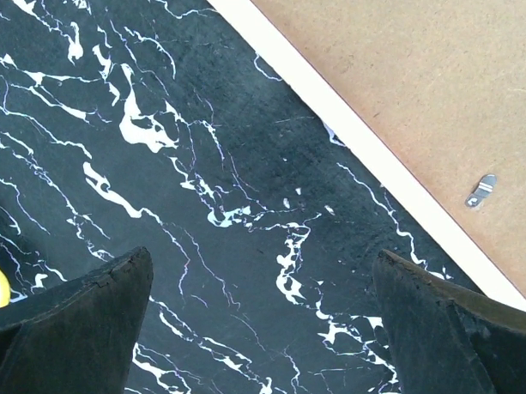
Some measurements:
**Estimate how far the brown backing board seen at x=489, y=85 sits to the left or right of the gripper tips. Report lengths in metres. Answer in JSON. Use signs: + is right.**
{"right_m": 0.126}

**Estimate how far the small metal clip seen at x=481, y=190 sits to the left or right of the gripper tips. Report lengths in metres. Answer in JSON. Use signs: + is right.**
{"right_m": 0.134}

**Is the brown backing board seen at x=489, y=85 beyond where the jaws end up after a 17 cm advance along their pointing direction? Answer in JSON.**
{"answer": false}

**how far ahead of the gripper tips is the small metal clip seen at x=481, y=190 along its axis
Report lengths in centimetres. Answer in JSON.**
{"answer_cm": 7.1}

